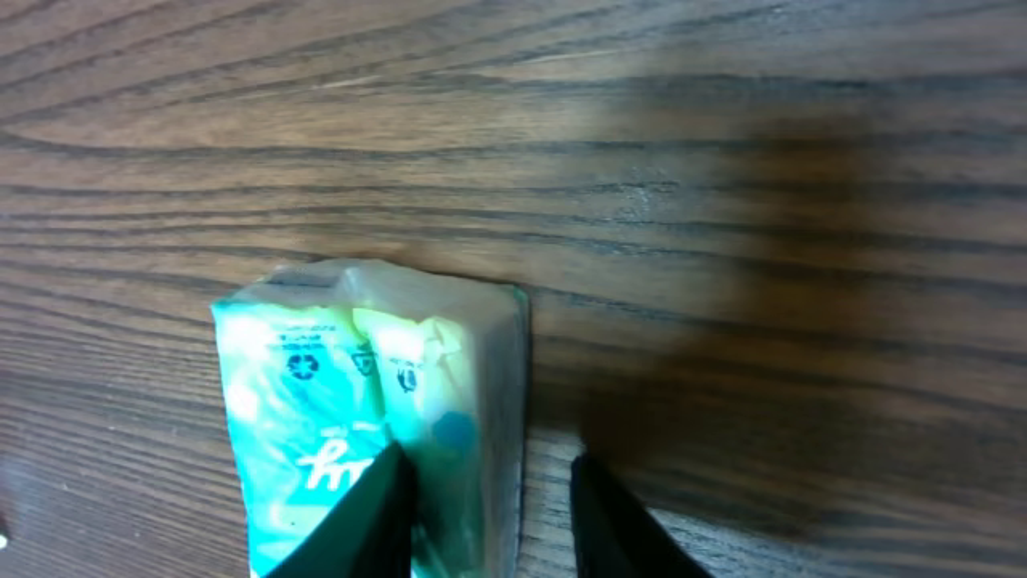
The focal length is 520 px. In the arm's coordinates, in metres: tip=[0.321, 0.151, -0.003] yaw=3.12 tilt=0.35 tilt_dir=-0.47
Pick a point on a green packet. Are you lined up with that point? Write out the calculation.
Green packet: at (373, 350)
Where the gripper would land: (507, 477)
Error right in the image ≈ -0.022 m
Error up in the image ≈ 0.025 m
Image right, in the arm's axes = (cos(yaw), sin(yaw)) = (cos(3.12), sin(3.12)) = (-1.000, 0.022)
Image up, in the arm's axes = (-sin(yaw), cos(yaw)) = (-0.022, -1.000)
Move = error right × image right + error up × image up = -0.022 × (-1.000, 0.022) + 0.025 × (-0.022, -1.000) = (0.021, -0.025) m
New position = tip + move = (0.321, 0.151) + (0.021, -0.025) = (0.342, 0.126) m
Length of the move = √(0.021² + (-0.025)²) = 0.033 m
Lined up (within 0.02 m)? 0.033 ≥ 0.02, so no
